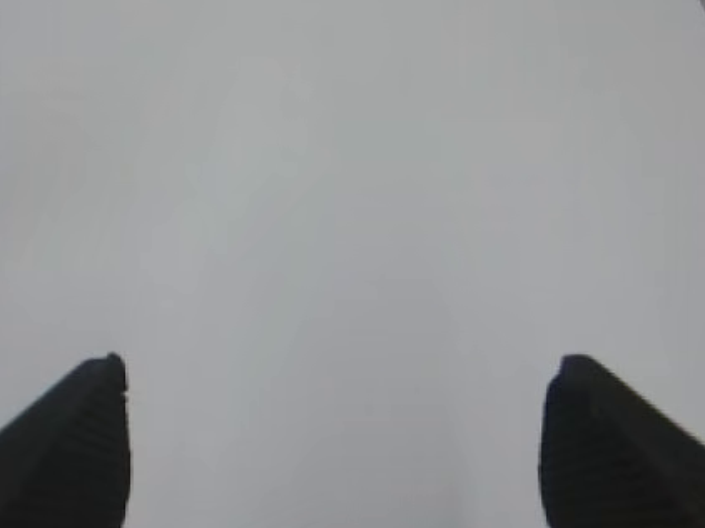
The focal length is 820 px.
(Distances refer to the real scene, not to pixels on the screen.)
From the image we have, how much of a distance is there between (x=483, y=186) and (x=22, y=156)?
253mm

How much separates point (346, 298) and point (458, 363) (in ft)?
0.201

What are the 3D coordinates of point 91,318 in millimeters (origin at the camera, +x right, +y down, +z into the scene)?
(-124, 26, 391)

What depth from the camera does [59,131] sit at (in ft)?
1.508

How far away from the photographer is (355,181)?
43.5 centimetres

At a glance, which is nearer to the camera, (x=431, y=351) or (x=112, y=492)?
(x=112, y=492)

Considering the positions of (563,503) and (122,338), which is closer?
(563,503)

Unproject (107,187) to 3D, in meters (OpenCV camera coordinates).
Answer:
(-0.131, -0.041, 0.435)

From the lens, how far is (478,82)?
0.475 m

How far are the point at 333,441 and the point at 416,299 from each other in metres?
0.080

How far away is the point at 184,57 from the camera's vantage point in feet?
1.615

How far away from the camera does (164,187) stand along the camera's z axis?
0.435 meters

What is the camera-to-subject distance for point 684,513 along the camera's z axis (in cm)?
8.1

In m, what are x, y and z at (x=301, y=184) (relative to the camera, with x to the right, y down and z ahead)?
(-0.027, -0.042, 0.434)

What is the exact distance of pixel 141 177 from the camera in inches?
17.27

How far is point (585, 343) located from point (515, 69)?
0.596 ft

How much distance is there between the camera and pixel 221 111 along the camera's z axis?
46.6 cm

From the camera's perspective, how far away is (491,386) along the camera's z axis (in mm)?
367

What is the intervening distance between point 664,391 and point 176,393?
214 millimetres

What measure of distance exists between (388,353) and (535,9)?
0.857 ft
